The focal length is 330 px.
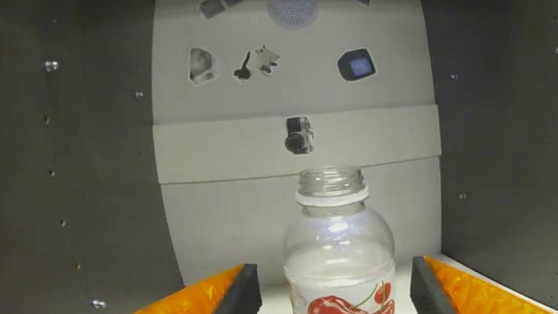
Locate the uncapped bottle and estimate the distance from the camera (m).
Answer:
[342, 287], 0.160 m

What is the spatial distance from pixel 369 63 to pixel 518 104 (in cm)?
19.4

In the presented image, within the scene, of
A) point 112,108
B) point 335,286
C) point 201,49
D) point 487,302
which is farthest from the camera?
point 201,49

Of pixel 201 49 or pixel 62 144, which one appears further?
pixel 201 49

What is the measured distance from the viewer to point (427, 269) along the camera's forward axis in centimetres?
13.3

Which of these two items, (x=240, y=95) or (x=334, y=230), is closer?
(x=334, y=230)

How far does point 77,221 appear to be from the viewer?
0.181 m

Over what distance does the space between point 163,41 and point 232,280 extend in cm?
32.6

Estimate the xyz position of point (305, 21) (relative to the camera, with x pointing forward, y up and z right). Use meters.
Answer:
(0.366, 0.186, 0.029)

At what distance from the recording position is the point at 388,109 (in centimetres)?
37.3

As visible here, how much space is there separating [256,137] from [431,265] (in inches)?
10.21

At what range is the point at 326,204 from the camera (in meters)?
0.170

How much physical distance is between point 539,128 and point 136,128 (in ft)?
1.235

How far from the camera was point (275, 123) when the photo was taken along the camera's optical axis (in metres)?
0.363

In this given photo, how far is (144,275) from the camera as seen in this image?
10.81 inches

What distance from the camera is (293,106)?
369 mm

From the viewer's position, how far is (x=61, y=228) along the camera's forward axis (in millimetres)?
162

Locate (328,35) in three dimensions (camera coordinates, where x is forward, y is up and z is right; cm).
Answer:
(36.9, 16.8, 5.7)
